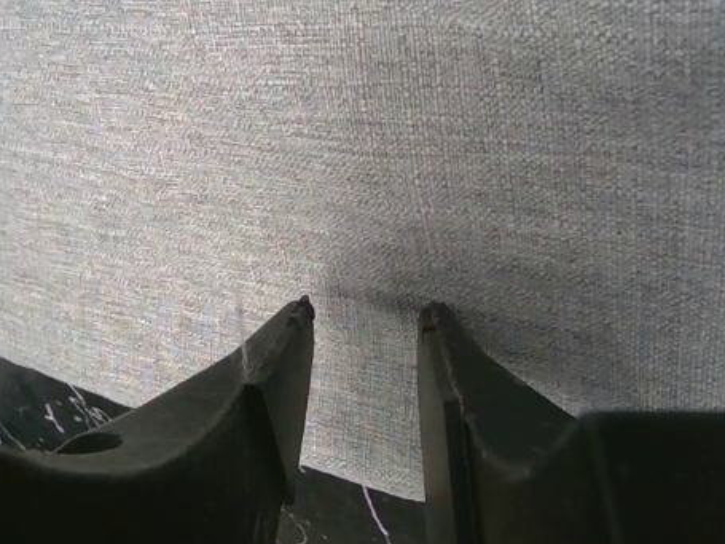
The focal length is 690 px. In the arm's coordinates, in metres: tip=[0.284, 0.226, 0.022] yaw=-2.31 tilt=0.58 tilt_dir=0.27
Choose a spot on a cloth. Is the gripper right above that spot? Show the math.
Cloth: pixel (627, 96)
Where the gripper would land: (380, 294)
Gap right in the picture ≈ 0.045 m
Gap up in the picture ≈ 0.056 m
Picture right, in the arm's axes = (cos(yaw), sin(yaw)) = (cos(-2.31), sin(-2.31)) = (-0.674, -0.739)
Picture up, in the arm's axes = (-sin(yaw), cos(yaw)) = (0.739, -0.674)
Move = gap right × picture right + gap up × picture up = 0.045 × (-0.674, -0.739) + 0.056 × (0.739, -0.674) = (0.011, -0.071) m
New position = tip + move = (0.284, 0.226) + (0.011, -0.071) = (0.295, 0.155) m
Distance to move = √(0.011² + (-0.071)²) = 0.072 m
Lined up (within 0.02 m)? 0.072 ≥ 0.02, so no
